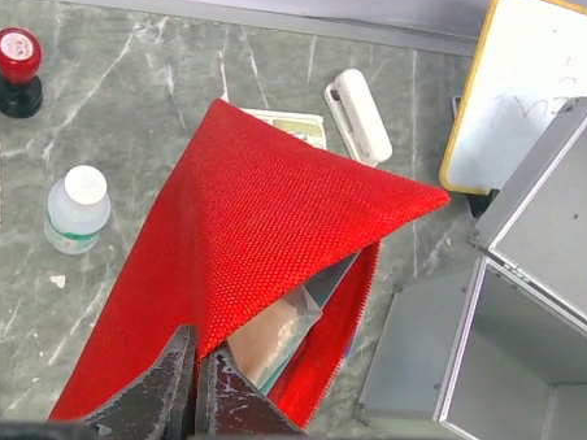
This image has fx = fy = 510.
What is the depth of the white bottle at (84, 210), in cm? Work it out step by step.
Real size ~ 4.6 cm
Endpoints: (47, 206), (110, 213)
Size in the image = sqrt((110 - 47)**2 + (213 - 206)**2) = 63 px
Distance = focal length * real size / size in the image = 510 * 4.6 / 63 = 37.2 cm
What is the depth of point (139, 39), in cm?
50.1
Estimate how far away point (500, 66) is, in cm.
53.7
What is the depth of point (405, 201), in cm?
14.7
